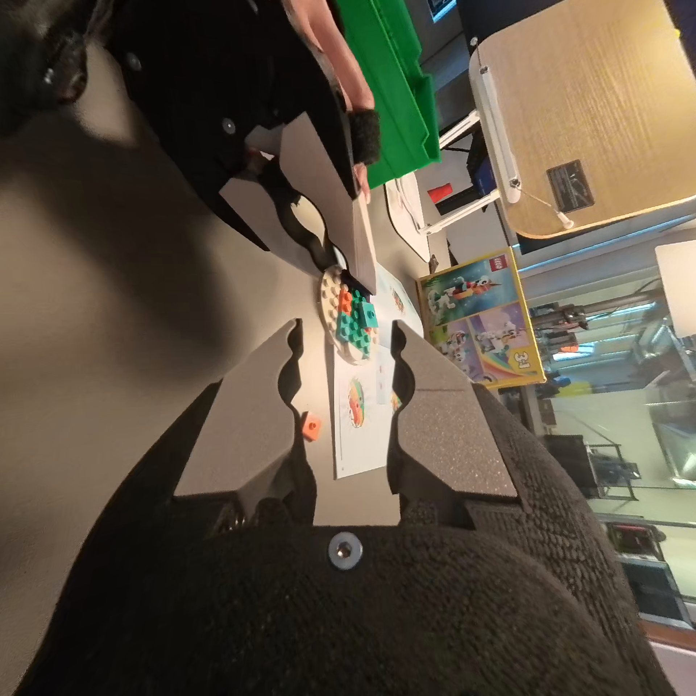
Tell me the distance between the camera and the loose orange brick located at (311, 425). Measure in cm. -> 21.7
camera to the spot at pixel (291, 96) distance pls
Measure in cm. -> 12.1
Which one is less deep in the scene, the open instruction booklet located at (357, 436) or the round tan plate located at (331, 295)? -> round tan plate
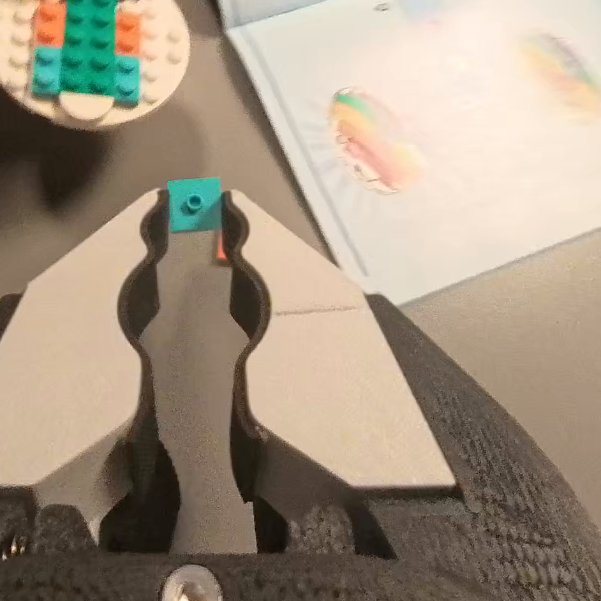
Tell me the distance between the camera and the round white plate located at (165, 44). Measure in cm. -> 15.4
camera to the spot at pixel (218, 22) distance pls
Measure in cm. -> 19.8
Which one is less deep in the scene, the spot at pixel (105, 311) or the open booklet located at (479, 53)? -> spot at pixel (105, 311)
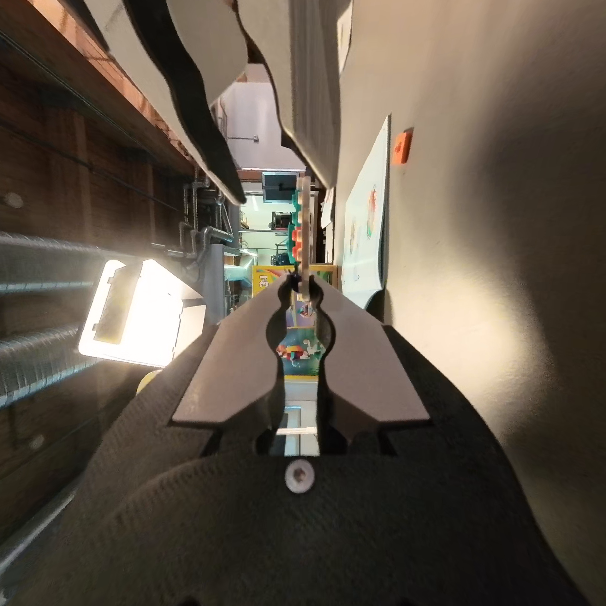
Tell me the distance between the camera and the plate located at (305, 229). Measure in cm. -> 10.7
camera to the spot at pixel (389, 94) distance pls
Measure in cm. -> 18.6
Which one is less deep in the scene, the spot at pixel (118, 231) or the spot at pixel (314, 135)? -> spot at pixel (314, 135)
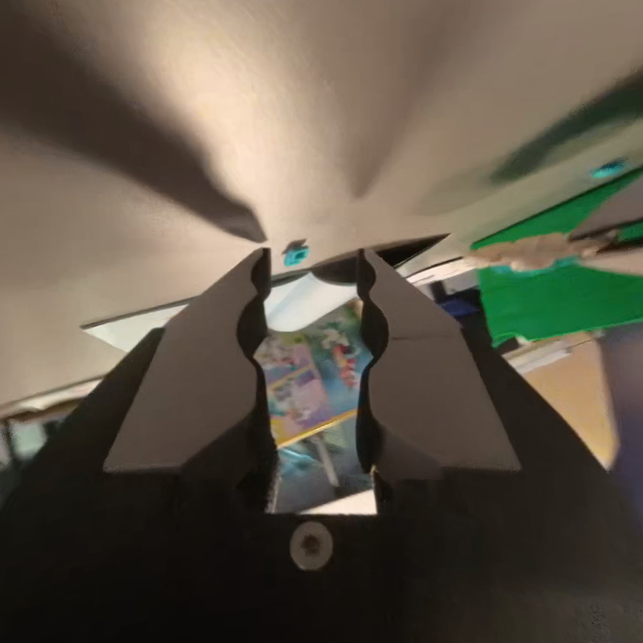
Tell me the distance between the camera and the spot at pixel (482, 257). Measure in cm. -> 16.9
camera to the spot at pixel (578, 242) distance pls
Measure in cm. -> 15.4
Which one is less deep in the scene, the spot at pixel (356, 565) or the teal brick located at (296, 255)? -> spot at pixel (356, 565)
